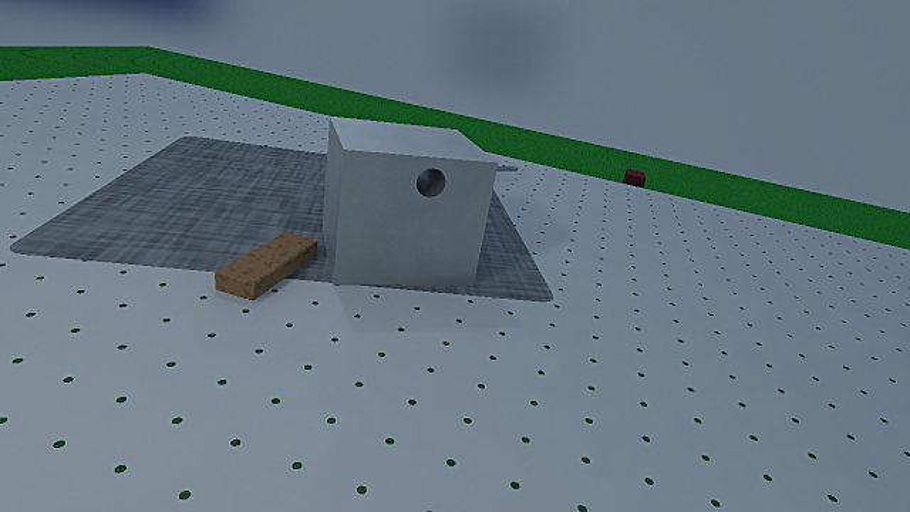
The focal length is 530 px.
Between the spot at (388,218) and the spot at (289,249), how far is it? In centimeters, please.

5.5

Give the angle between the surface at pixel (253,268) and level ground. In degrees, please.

0

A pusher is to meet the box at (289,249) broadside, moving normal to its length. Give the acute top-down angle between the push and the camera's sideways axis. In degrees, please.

11

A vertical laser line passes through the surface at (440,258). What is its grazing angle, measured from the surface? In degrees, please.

0

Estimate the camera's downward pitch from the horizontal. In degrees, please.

24

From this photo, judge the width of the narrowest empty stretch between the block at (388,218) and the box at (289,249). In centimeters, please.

0.5

